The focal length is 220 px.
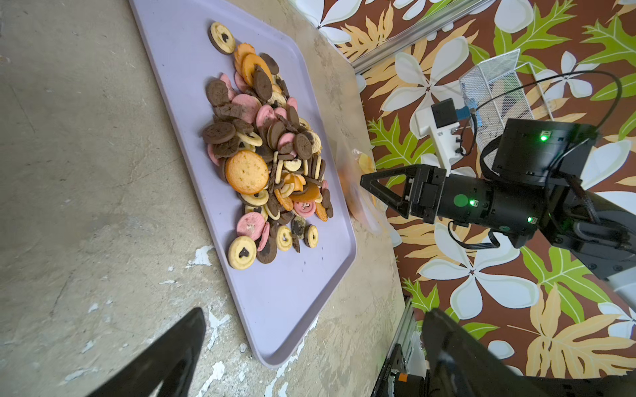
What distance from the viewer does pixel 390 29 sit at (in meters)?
0.636

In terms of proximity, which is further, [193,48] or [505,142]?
[505,142]

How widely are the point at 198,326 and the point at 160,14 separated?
0.253m

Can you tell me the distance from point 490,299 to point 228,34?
2.617 ft

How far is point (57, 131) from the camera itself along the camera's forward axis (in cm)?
13.8

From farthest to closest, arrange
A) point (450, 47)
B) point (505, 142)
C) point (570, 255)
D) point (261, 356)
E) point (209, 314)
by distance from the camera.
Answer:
point (450, 47), point (570, 255), point (505, 142), point (261, 356), point (209, 314)

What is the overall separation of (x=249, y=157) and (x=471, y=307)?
728 mm

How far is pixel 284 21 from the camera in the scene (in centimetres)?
39.9

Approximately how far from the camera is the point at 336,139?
48.3 cm

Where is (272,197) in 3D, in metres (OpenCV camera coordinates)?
(-0.051, 0.001, 0.255)

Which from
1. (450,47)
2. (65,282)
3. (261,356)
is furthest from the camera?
(450,47)

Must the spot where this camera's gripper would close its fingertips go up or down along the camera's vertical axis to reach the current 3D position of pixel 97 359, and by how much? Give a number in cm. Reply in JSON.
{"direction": "down", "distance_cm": 4.2}

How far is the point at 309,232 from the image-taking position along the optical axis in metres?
0.308

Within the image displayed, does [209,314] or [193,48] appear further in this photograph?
[193,48]

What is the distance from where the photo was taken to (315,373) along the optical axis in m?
0.289

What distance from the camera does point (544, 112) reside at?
1.721 feet

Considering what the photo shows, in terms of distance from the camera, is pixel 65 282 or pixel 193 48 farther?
pixel 193 48

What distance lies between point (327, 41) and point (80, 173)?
2.095 ft

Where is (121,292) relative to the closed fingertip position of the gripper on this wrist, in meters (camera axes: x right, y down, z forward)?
(-0.130, 0.010, 0.053)

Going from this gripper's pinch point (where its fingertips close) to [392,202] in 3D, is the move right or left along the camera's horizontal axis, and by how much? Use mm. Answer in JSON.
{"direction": "right", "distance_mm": 101}

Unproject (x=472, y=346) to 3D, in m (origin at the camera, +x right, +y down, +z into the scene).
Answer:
(0.051, 0.046, 0.072)

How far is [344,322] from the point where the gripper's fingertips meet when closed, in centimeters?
31.6

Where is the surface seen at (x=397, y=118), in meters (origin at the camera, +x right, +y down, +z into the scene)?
(0.258, -0.232, 0.709)

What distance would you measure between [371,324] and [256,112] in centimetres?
42.8

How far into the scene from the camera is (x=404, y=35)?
25.82 inches

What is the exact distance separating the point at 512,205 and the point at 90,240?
0.387m

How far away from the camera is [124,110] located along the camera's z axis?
16.9 centimetres
